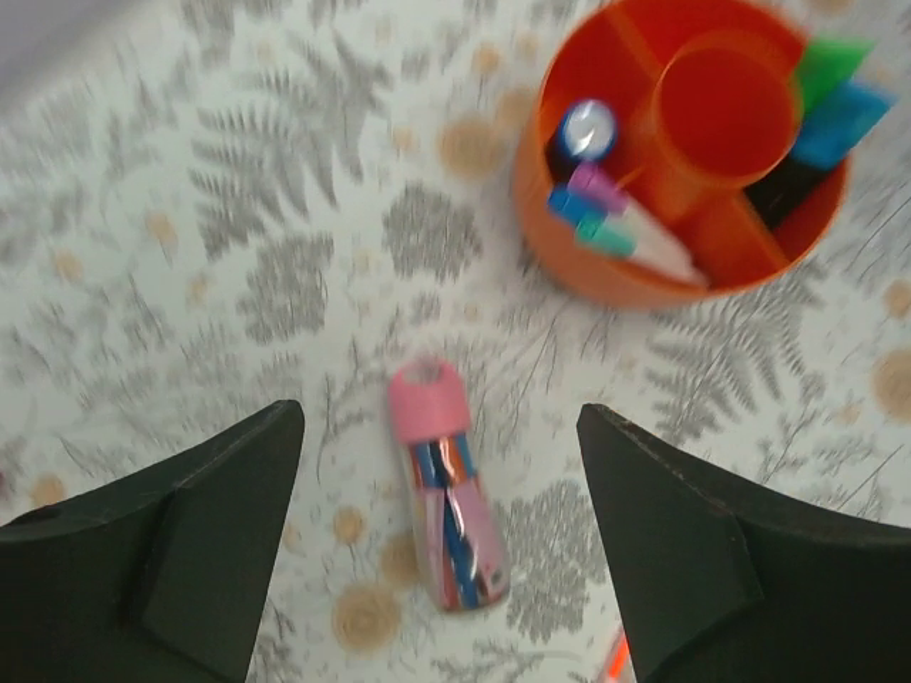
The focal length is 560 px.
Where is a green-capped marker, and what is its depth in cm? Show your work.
Pixel: (830, 63)
Endpoints: (809, 43), (840, 81)
Size in the image = sqrt((840 - 809)^2 + (81 - 43)^2) = 49 px
True size ≈ 2.2 cm
Distance from the camera = focal length * true size / size in the image = 560 * 2.2 / 49 = 25.1 cm
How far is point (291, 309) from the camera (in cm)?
33.2
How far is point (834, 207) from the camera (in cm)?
25.4
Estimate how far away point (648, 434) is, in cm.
11.4
